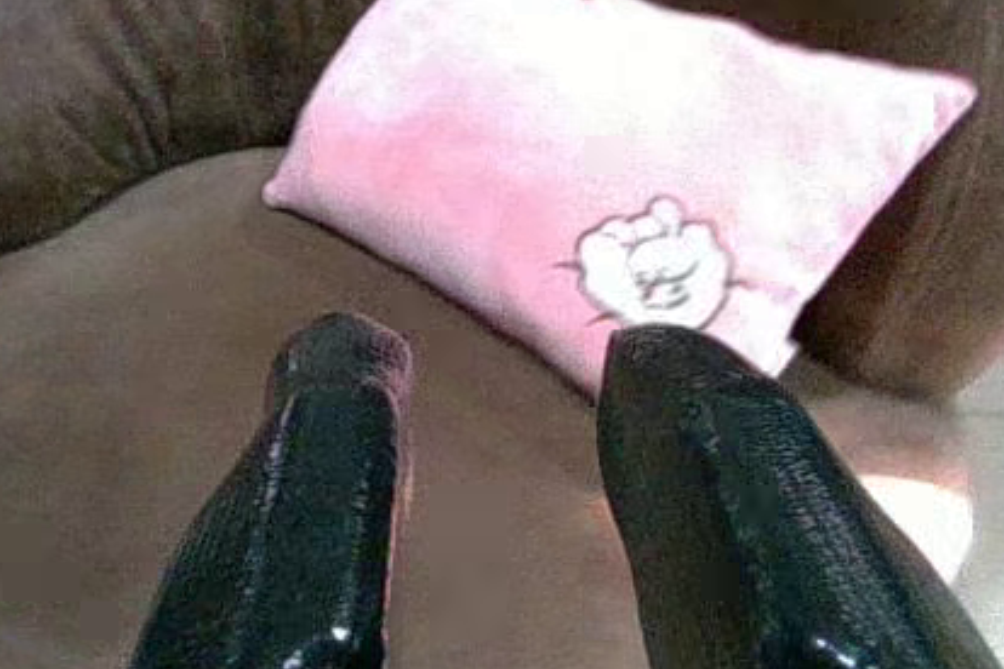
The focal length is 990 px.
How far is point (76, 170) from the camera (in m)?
0.72
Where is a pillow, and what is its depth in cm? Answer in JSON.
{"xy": [592, 158], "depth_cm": 54.5}
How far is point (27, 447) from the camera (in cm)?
55.7
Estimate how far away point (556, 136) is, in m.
0.56
